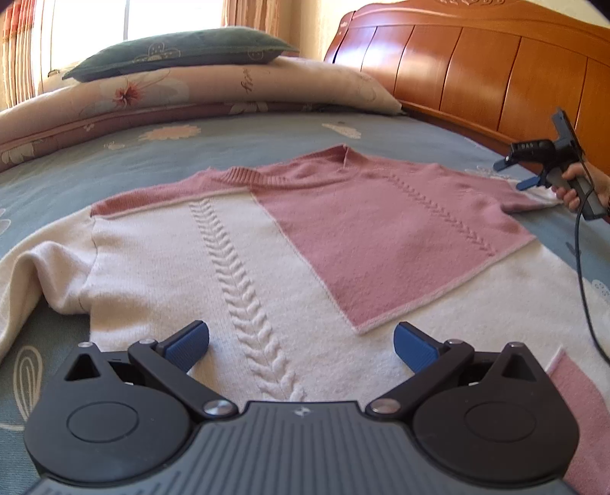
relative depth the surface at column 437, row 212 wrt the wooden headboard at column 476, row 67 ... -39 cm
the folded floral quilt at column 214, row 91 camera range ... 65 cm
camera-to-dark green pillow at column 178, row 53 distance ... 60 cm
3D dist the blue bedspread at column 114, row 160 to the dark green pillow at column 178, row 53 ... 46 cm
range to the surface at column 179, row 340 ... 11 cm
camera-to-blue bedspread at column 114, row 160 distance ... 40 cm
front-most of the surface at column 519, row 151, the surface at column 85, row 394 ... the surface at column 85, row 394
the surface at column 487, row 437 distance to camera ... 4 cm
